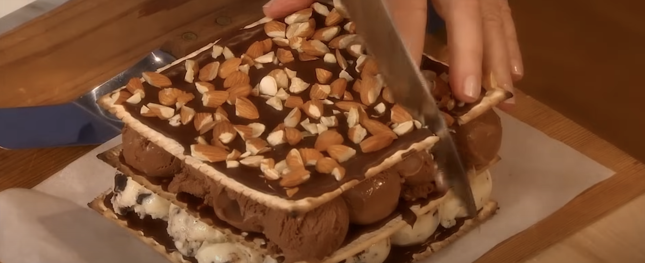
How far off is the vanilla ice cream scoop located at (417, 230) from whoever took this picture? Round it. About 89 centimetres.
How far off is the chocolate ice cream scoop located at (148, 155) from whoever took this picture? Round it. About 82 centimetres.
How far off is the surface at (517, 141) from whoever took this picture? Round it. About 100 centimetres.
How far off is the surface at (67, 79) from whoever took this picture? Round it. About 106 centimetres.
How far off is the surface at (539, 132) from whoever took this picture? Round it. About 101 centimetres.
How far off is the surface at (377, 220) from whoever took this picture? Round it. About 82 centimetres.
